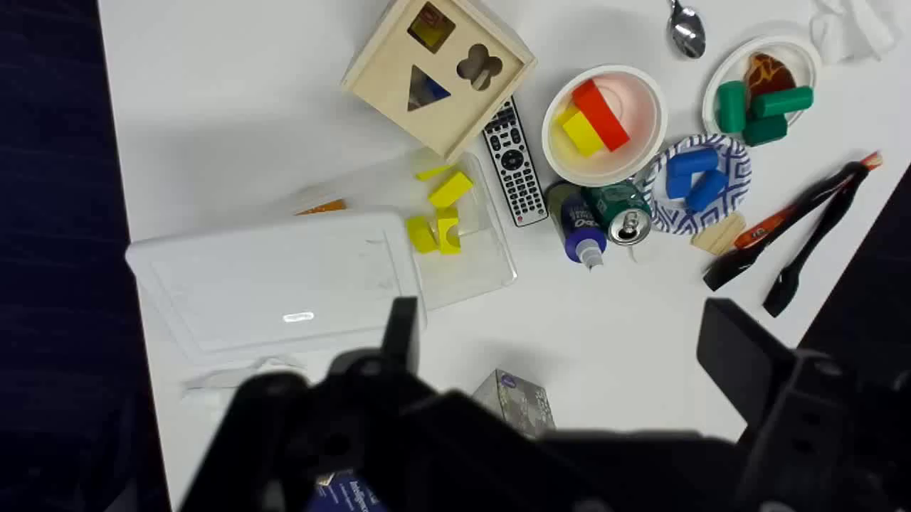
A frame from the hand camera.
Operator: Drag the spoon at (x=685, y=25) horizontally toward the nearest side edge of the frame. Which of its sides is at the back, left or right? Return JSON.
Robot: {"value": "left"}
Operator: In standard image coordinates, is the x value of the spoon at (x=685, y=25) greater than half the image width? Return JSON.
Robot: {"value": "yes"}
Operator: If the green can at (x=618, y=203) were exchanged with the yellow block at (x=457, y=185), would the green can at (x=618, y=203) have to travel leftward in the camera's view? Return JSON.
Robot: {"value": "yes"}
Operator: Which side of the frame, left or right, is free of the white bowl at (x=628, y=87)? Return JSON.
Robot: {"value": "left"}
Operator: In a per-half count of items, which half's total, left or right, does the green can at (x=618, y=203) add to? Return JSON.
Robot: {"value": "right"}
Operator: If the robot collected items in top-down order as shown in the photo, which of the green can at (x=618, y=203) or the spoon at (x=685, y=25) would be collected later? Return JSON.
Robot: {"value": "the green can"}
